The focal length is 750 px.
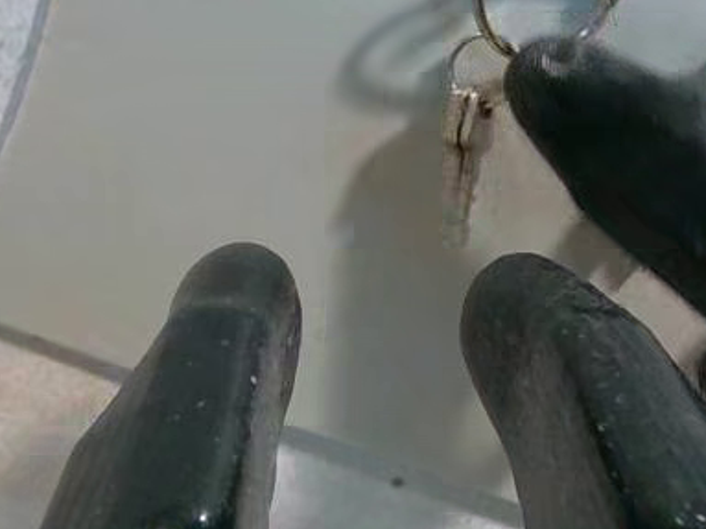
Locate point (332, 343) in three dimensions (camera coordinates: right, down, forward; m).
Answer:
(-0.006, 0.022, 0.212)

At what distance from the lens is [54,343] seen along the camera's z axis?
0.21 metres

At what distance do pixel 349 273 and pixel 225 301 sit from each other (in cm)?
12.2

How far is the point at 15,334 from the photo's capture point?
20.5cm

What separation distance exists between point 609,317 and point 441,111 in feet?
0.39

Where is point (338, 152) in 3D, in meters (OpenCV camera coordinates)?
(-0.004, -0.029, 0.191)

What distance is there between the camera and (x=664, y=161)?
0.13 metres

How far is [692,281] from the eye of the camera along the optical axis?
13.8cm

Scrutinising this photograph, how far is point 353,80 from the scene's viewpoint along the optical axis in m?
0.18

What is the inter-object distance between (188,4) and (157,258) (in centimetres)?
6.6

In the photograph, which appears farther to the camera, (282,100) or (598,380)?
(282,100)

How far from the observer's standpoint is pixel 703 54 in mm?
188

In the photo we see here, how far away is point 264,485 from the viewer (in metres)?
0.07

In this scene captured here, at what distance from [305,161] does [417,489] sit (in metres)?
0.11

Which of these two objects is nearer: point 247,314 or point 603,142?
point 247,314

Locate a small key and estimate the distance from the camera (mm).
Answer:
[463, 148], 193 mm

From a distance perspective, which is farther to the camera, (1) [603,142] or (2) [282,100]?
(2) [282,100]

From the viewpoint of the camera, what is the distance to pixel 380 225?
199 mm
